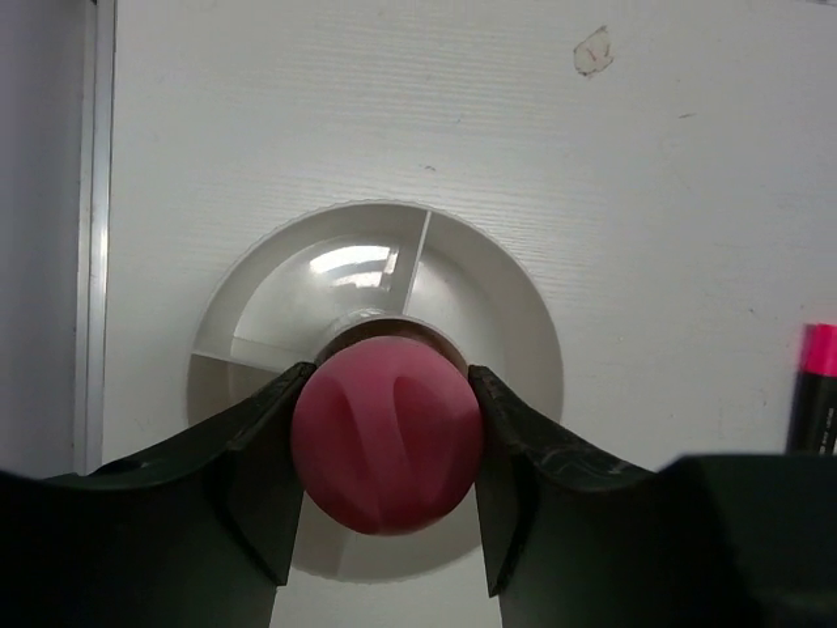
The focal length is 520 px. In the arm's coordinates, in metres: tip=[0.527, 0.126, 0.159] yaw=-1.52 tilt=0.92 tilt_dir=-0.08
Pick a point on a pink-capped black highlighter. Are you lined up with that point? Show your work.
Pink-capped black highlighter: pixel (815, 404)
Spot straight below the gripper: (390, 376)
Error right in the picture ~ 0.287 m
Error up in the picture ~ -0.033 m
Picture right, in the arm's axes = (cos(yaw), sin(yaw)) = (cos(-1.52), sin(-1.52)) = (0.051, -0.999)
Picture up, in the arm's axes = (-sin(yaw), cos(yaw)) = (0.999, 0.051)
Move = error right * picture right + error up * picture up = 0.287 * (0.051, -0.999) + (-0.033) * (0.999, 0.051) = (-0.018, -0.288) m
Goal = tip + move = (0.527, 0.126) + (-0.018, -0.288) = (0.509, -0.162) m
Distance to move = sqrt((-0.018)**2 + (-0.288)**2) = 0.289 m
Lined up (within 0.02 m)? 0.289 >= 0.02, so no
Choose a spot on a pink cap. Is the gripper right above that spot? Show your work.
Pink cap: pixel (820, 352)
Spot straight below the gripper: (390, 376)
Error right in the picture ~ 0.294 m
Error up in the picture ~ 0.000 m
Picture right, in the arm's axes = (cos(yaw), sin(yaw)) = (cos(-1.52), sin(-1.52)) = (0.051, -0.999)
Picture up, in the arm's axes = (-sin(yaw), cos(yaw)) = (0.999, 0.051)
Move = error right * picture right + error up * picture up = 0.294 * (0.051, -0.999) + 0.000 * (0.999, 0.051) = (0.015, -0.294) m
Goal = tip + move = (0.527, 0.126) + (0.015, -0.294) = (0.542, -0.168) m
Distance to move = sqrt(0.015**2 + (-0.294)**2) = 0.294 m
Lined up (within 0.02 m)? 0.294 >= 0.02, so no
